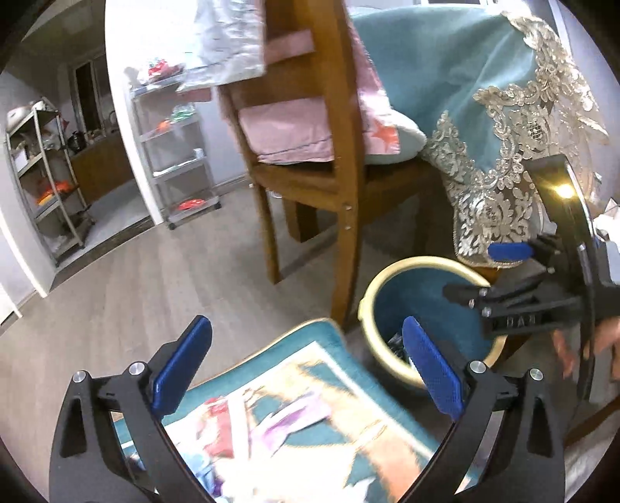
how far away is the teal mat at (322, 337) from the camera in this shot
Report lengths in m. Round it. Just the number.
0.37
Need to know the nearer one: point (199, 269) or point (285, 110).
point (285, 110)
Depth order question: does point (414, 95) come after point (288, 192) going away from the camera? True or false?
False
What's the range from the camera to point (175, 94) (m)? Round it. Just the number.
0.94
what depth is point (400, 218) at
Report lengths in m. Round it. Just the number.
1.05
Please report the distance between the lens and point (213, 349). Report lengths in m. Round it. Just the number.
0.62
